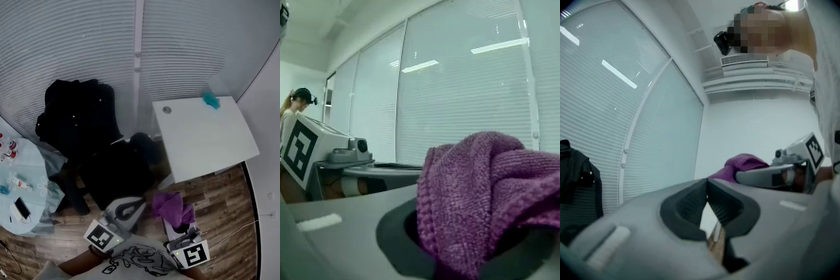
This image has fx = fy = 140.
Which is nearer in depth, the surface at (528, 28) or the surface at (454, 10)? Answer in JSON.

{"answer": "surface at (528, 28)"}

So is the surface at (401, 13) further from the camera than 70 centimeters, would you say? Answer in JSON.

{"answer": true}

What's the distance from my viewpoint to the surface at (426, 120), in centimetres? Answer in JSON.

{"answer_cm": 109.2}

